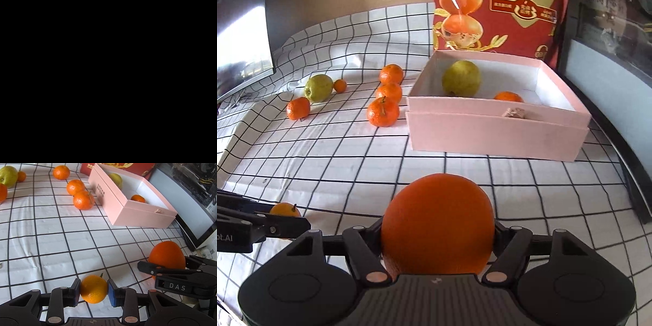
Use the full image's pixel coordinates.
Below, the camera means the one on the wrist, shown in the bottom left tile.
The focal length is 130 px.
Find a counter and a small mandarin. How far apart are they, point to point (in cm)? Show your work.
Counter: at (40, 233), depth ≈ 19.8 cm
Small mandarin: at (93, 289), depth ≈ 12.7 cm
Gap in the image plane ≈ 10.9 cm
Depth gap = 19.8 - 12.7 = 7.1 cm
Straight-line distance = √(gap in the image plane² + depth gap²) = √(10.9² + 7.1²) = 13.0 cm
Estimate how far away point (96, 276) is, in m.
0.139
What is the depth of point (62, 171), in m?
0.294
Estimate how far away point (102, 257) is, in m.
0.210
